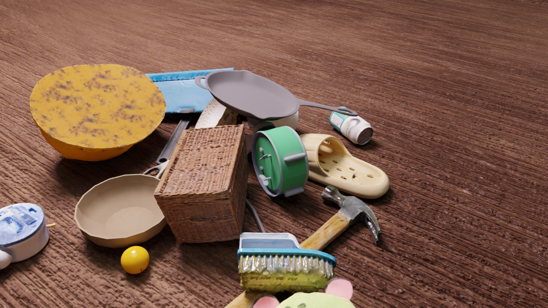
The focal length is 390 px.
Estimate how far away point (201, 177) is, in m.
0.606
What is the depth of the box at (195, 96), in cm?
95.4
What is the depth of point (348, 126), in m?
0.869
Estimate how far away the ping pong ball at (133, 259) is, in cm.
58.0
